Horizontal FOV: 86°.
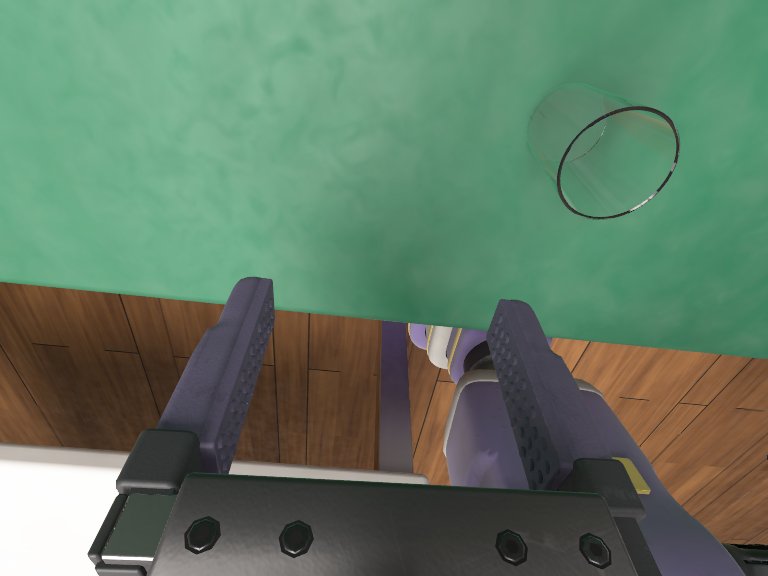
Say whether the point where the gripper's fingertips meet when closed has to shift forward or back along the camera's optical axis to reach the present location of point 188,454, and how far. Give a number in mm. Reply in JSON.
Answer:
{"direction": "back", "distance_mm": 56}

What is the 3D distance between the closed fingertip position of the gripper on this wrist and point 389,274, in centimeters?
27.0

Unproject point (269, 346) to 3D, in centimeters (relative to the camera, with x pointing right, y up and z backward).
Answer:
(-43.5, -22.2, -156.1)

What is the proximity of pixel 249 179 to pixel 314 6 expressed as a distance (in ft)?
0.447

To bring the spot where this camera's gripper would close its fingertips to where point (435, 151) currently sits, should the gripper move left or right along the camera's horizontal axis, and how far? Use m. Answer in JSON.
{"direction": "right", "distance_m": 0.040}

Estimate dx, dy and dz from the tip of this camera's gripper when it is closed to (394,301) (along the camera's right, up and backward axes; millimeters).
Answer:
(10, -7, -289)

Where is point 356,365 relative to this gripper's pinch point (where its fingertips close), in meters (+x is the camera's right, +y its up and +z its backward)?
(-0.109, -0.299, -1.490)

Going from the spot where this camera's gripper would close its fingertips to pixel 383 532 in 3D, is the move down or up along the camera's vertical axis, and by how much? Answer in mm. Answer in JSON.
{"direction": "down", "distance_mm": 29}

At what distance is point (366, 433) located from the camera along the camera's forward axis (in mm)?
1896

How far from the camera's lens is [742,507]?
7.499 feet

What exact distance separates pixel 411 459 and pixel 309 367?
35.80 inches

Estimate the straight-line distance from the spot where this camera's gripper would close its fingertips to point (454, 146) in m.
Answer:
0.234

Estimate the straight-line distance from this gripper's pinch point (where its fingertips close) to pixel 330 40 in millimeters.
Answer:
235

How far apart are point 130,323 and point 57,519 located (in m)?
0.847

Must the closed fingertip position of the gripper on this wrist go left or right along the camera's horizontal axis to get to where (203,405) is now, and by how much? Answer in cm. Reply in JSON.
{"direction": "left", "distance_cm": 3.8}

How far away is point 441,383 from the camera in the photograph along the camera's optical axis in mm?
1680

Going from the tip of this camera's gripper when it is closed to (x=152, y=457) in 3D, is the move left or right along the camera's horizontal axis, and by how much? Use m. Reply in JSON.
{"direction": "left", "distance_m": 0.041}

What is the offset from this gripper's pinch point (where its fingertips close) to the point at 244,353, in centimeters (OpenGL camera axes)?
(-3.4, -0.9, 3.2)

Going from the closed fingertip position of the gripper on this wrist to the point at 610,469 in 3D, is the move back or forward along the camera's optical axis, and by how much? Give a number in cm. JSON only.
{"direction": "back", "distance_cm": 4.8}

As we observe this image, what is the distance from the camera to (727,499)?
223.3 centimetres
